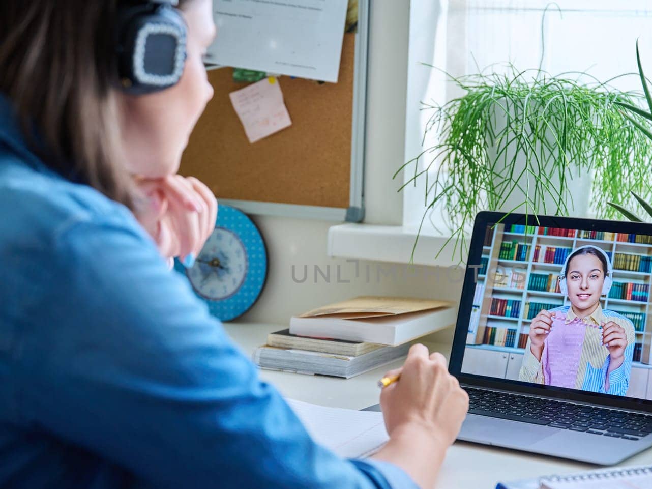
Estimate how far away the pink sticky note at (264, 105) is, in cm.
153.8
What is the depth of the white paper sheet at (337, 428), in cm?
87.9
